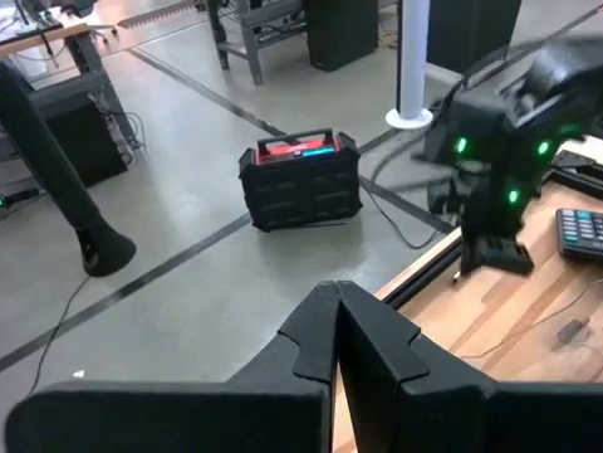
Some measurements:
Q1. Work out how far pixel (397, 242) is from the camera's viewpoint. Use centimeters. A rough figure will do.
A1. 202 cm

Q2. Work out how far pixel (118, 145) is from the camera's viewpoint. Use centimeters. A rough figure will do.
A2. 298 cm

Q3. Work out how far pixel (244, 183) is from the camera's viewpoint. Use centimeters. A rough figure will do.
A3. 195 cm

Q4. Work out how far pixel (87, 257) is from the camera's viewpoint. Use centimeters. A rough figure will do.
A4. 215 cm

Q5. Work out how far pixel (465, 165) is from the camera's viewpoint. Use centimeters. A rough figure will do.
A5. 44 cm

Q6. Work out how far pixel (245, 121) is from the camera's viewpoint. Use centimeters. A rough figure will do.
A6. 326 cm

